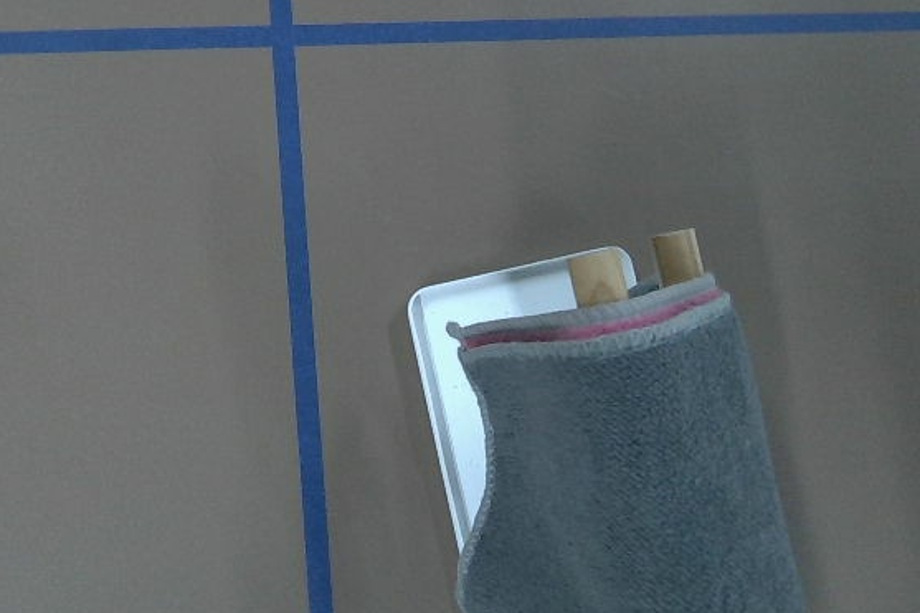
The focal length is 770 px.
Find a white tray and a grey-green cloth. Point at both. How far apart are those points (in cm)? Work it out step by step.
White tray: at (526, 289), depth: about 35.1 cm
Grey-green cloth: at (631, 517), depth: about 21.7 cm
Offset across the image: about 5.6 cm
Depth offset = 35.1 - 21.7 = 13.4 cm
Straight-line distance = sqrt(offset across the image^2 + depth offset^2) = sqrt(5.6^2 + 13.4^2) = 14.5 cm
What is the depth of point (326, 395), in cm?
33.5
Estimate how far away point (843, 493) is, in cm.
36.5
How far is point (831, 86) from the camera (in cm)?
38.6
